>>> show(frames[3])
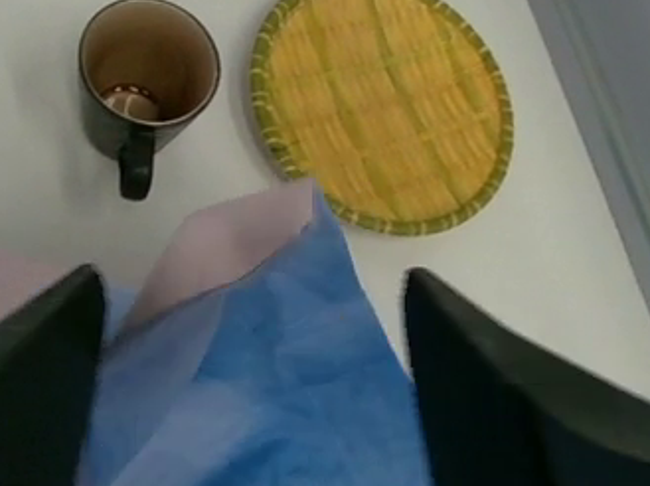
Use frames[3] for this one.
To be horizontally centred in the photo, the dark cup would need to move right.
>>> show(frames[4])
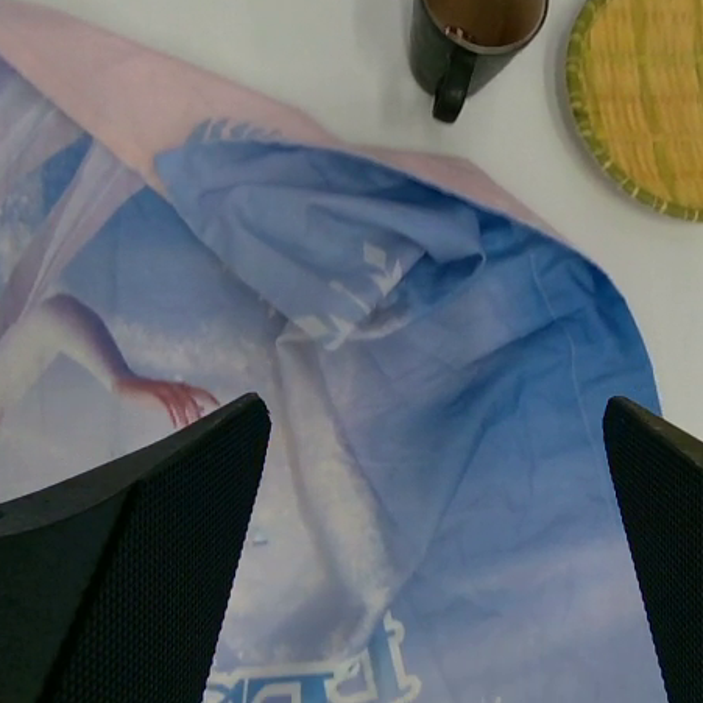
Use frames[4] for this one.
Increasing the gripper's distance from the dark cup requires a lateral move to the left.
